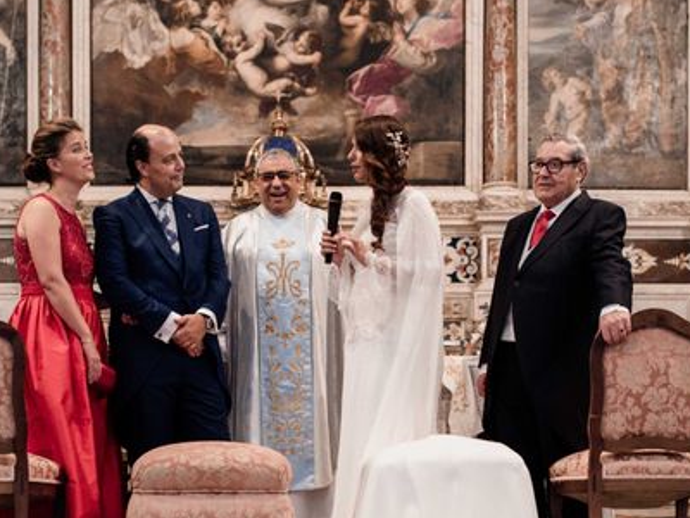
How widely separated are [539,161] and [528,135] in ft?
15.7

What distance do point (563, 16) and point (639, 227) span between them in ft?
4.95

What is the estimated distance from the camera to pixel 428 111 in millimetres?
10858

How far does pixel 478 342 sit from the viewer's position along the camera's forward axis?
9.73 metres

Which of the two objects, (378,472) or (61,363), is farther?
(61,363)

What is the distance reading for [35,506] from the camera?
6.12 m

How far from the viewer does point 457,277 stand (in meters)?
10.7

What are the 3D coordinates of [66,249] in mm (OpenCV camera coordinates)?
(-1065, -36, 6215)

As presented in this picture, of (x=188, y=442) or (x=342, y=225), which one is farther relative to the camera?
(x=342, y=225)

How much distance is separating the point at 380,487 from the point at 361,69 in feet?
20.2

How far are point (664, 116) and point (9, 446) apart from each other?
629cm

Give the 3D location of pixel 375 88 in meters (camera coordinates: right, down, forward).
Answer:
(0.20, -1.13, 10.84)

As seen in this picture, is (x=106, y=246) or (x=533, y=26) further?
(x=533, y=26)

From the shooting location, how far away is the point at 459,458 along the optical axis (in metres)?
5.04

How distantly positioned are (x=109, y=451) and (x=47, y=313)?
0.60 metres

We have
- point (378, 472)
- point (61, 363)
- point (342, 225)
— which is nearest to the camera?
point (378, 472)

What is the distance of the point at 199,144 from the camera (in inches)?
424

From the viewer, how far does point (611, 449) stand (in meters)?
5.77

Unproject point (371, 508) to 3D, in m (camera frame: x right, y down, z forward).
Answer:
(0.08, 0.78, 5.02)

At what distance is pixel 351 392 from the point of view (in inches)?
214

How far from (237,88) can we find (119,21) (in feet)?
2.94

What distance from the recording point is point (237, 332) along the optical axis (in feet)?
21.9

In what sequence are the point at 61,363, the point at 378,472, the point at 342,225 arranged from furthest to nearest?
the point at 342,225, the point at 61,363, the point at 378,472
